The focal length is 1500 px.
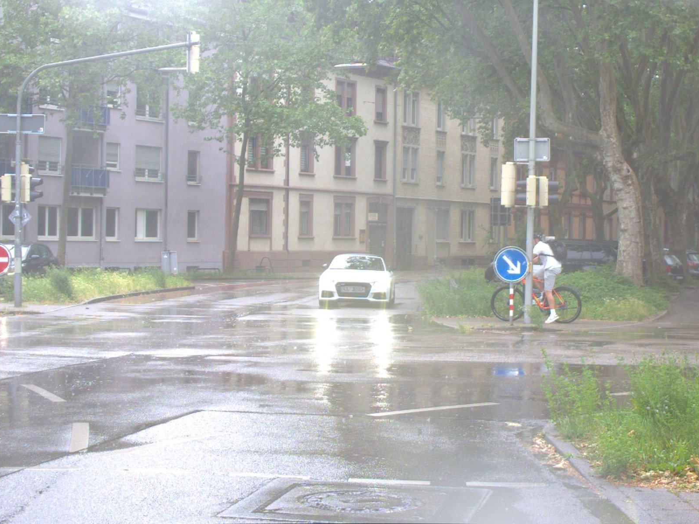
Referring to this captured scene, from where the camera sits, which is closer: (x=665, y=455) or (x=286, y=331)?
(x=665, y=455)

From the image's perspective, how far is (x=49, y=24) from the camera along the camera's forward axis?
53.3 meters

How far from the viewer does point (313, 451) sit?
1048 centimetres

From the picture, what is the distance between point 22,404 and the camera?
2981 cm

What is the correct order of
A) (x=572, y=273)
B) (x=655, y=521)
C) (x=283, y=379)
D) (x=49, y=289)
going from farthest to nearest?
1. (x=49, y=289)
2. (x=572, y=273)
3. (x=283, y=379)
4. (x=655, y=521)

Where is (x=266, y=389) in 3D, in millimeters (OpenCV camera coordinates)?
(-789, 1197, 14170)

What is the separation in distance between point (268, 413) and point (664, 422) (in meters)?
3.42

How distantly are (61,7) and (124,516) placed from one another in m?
48.2

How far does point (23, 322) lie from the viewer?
2993 cm

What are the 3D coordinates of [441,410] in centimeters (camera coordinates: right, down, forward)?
(170, 272, 2763)

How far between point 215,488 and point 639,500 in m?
2.49

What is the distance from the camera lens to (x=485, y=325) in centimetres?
2782

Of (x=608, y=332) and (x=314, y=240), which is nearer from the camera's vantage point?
(x=608, y=332)

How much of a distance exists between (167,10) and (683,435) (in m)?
46.7

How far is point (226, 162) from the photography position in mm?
71973

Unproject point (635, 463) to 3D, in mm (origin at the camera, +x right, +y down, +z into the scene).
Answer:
(1791, 1248, 9382)

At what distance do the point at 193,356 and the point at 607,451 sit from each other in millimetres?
8655

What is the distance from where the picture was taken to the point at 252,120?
64.2m

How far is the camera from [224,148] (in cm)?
7191

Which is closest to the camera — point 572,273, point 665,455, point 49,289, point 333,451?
point 665,455

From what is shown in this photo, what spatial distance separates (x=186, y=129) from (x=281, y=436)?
59.2 m

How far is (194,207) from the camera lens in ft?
229

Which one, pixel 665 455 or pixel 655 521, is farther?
pixel 665 455
